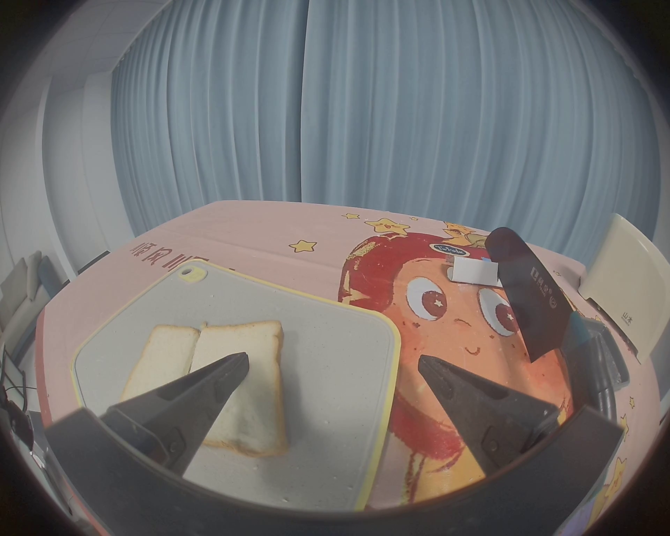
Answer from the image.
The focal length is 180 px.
Find the difference in distance from the camera, point (x=316, y=278) versus point (x=424, y=318). No need to be exact.
I'd say 4 cm.
Is the camera more than 6 cm away from point (x=379, y=419)?
Yes
Give me the depth of point (x=318, y=231). No need to be exact.
28 cm or so.
camera to point (x=229, y=341) distance pls
No need to be exact.
That's 10 cm.
Please estimate how far point (x=424, y=318) lies from point (x=248, y=370). No need to be exact.
About 14 cm apart.
